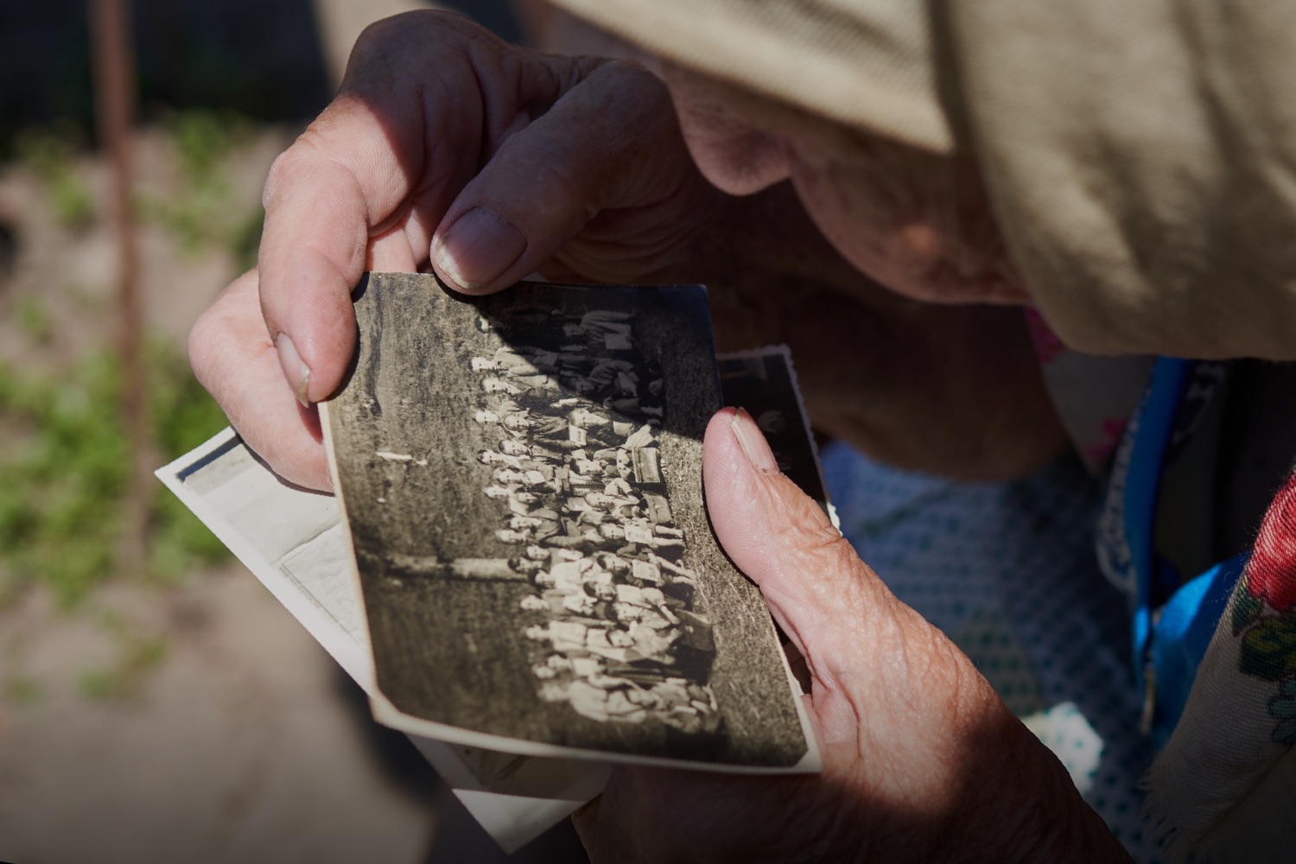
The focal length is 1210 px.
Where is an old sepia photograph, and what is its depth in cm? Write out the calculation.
Position in the image: (552, 530)
Opposite edges: (409, 277), (684, 763)
Size in the image = √((684 - 409)² + (763 - 277)²) = 558 px
Real size ≈ 13.0 cm
Distance from the camera = focal length · real size / size in the image = 1210 · 13.0 / 558 = 28.2 cm
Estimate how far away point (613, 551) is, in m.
0.285
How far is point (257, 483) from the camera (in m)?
0.317
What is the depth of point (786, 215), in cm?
40.6
